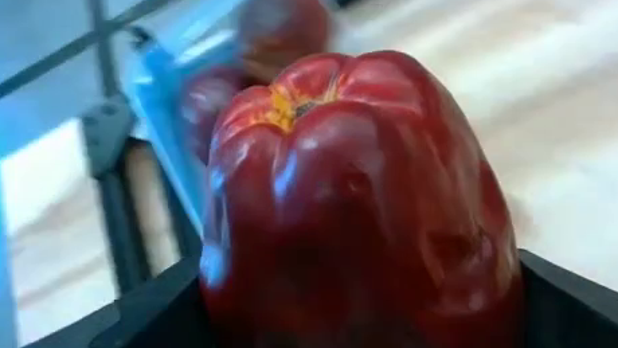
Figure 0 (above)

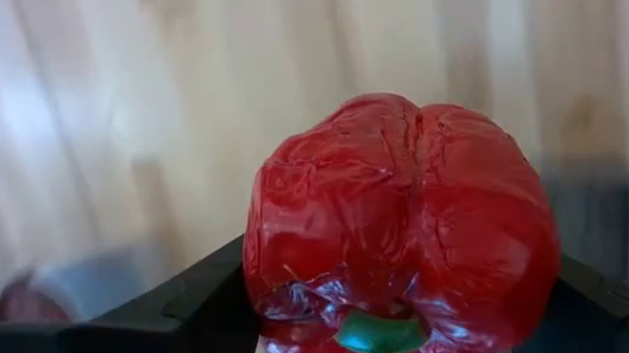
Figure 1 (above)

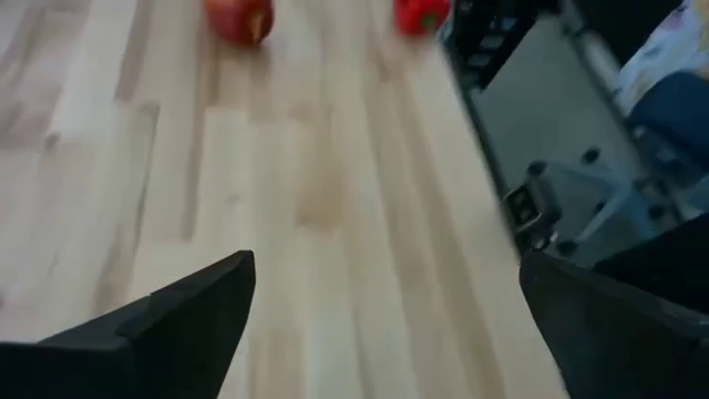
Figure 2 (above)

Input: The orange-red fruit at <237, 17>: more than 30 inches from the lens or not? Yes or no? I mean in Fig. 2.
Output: No
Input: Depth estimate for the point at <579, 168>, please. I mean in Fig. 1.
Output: Around 7.9 inches
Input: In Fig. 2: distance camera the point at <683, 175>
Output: Around 45.6 inches
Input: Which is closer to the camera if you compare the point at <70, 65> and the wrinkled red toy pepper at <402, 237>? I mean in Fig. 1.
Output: The wrinkled red toy pepper at <402, 237>
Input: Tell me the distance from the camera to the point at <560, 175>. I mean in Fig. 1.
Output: Around 8.1 inches
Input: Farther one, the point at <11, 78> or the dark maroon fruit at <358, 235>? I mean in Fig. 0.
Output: The point at <11, 78>
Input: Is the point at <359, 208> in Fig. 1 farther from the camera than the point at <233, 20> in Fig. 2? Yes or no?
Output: No
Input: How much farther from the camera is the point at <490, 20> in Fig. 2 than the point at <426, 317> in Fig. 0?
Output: 23.0 inches
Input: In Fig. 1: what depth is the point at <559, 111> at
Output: Around 7.8 inches
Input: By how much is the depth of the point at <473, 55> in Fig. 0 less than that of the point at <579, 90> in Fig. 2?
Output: 73.4 inches
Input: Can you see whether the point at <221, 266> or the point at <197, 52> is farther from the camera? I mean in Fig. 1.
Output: The point at <197, 52>
